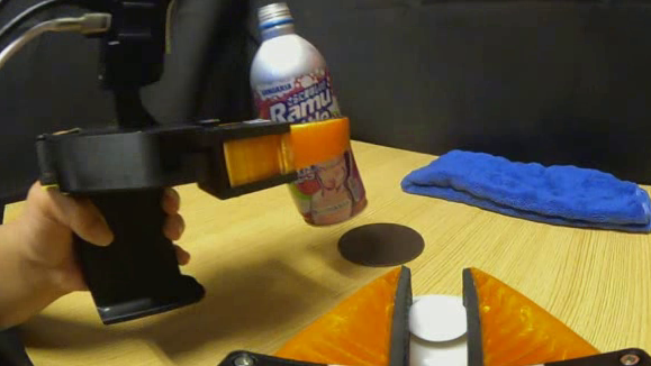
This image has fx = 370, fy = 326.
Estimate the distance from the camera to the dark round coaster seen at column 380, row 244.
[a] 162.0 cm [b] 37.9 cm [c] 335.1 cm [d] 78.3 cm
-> b
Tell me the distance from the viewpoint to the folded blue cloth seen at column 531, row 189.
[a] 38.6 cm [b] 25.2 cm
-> a
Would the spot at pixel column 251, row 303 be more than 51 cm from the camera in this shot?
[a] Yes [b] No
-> b
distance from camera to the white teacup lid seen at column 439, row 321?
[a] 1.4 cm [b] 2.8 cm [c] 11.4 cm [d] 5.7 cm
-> c
